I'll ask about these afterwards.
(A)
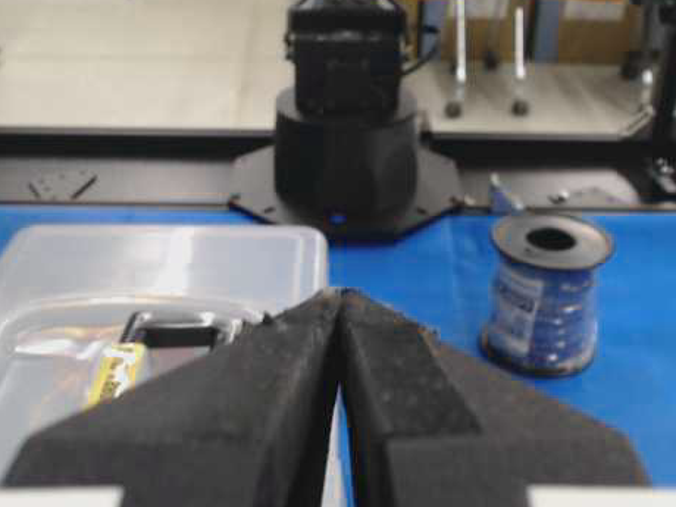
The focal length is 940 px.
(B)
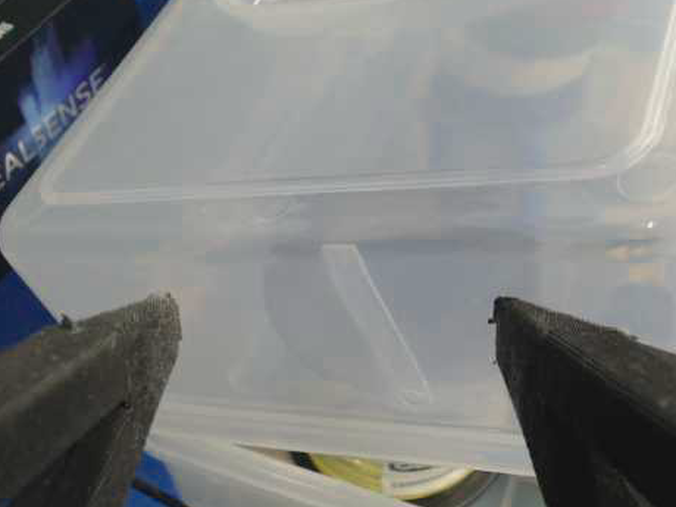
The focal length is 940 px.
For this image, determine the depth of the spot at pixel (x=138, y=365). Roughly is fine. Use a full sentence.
From the lens, the spot at pixel (x=138, y=365) is about 14 cm away.
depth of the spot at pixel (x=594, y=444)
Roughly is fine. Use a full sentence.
The spot at pixel (x=594, y=444) is at a depth of 12 cm.
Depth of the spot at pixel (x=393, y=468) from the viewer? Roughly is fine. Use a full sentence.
The distance from the camera to the spot at pixel (x=393, y=468) is 30 cm.
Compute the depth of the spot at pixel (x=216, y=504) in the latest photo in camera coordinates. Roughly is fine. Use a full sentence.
The distance from the camera to the spot at pixel (x=216, y=504) in the latest photo is 30 cm.
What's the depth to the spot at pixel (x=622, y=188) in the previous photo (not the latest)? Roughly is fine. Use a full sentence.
The estimated depth of the spot at pixel (x=622, y=188) in the previous photo (not the latest) from the camera is 86 cm.
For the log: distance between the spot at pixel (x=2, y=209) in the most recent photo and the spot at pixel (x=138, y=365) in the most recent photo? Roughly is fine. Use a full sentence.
The real-world distance between the spot at pixel (x=2, y=209) in the most recent photo and the spot at pixel (x=138, y=365) in the most recent photo is approximately 25 cm.
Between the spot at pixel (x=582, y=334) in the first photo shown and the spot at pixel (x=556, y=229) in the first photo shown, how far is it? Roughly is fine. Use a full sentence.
The estimated distance from the spot at pixel (x=582, y=334) in the first photo shown to the spot at pixel (x=556, y=229) in the first photo shown is 47 cm.
